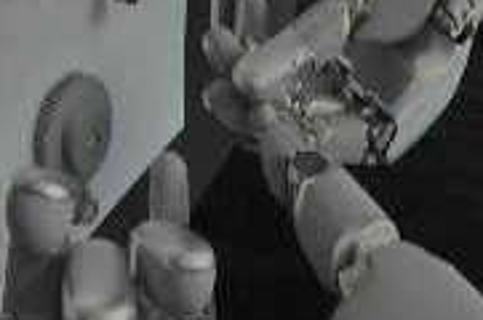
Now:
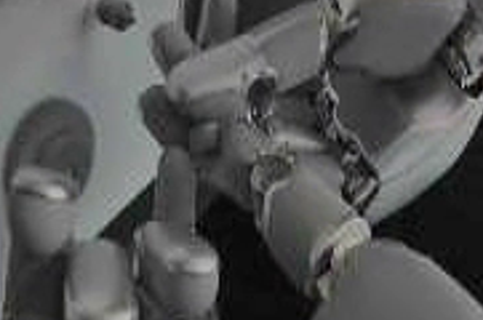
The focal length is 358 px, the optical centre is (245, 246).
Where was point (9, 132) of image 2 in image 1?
[36, 105]
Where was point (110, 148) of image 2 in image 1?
[128, 119]
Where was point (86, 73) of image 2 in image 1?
[103, 47]
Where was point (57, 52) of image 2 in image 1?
[76, 29]
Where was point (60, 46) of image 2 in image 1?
[78, 24]
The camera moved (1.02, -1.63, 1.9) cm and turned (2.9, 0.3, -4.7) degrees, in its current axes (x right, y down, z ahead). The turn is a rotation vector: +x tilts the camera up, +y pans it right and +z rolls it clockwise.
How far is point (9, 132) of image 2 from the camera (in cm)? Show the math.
In image 1: (36, 105)
Lens distortion: too large to triangulate
Depth by eye ≈ 16.0 cm
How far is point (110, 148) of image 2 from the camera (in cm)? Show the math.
In image 1: (128, 119)
Lens distortion: too large to triangulate
Depth by eye ≈ 24.7 cm
